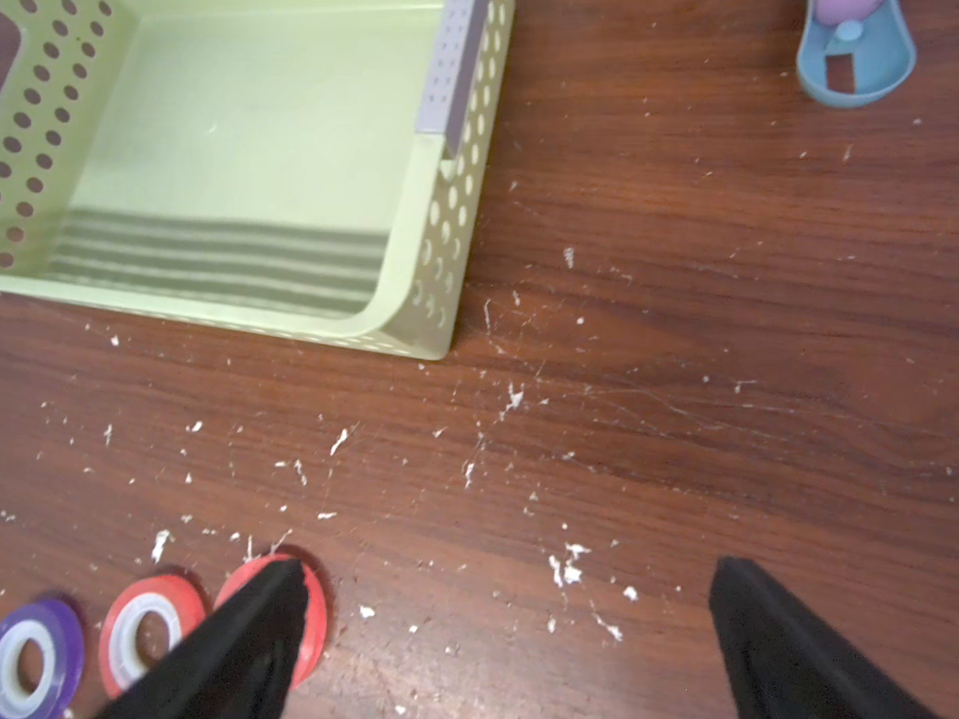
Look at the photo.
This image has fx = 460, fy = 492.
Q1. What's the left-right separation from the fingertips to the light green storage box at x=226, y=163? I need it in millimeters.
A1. I'd say 167 millimeters to the left.

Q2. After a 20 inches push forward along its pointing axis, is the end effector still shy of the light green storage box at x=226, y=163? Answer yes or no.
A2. no

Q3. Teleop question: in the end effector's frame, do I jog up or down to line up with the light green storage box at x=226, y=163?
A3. Move up.

